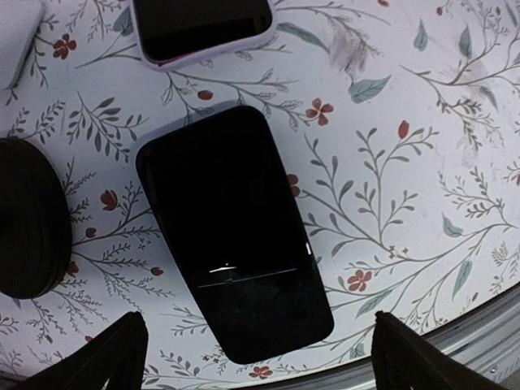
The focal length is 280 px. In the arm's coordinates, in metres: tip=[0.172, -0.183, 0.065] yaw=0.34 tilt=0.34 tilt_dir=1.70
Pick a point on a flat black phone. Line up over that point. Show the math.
Flat black phone: pixel (231, 236)
Going straight down, the gripper lands at: (251, 275)
Offset right in the image ~ -0.010 m
Offset up in the image ~ 0.023 m
Image right, in the arm's axes = (cos(yaw), sin(yaw)) = (cos(0.34), sin(0.34)) = (0.943, 0.333)
Image up, in the arm's axes = (-sin(yaw), cos(yaw)) = (-0.333, 0.943)
Move = offset right * image right + offset up * image up = -0.010 * (0.943, 0.333) + 0.023 * (-0.333, 0.943) = (-0.017, 0.018) m
Goal = tip + move = (0.172, -0.183) + (-0.017, 0.018) = (0.155, -0.165) m
Distance to move = sqrt((-0.017)**2 + 0.018**2) = 0.025 m
Lined up before the move (within 0.02 m)? 0.025 >= 0.02, so no
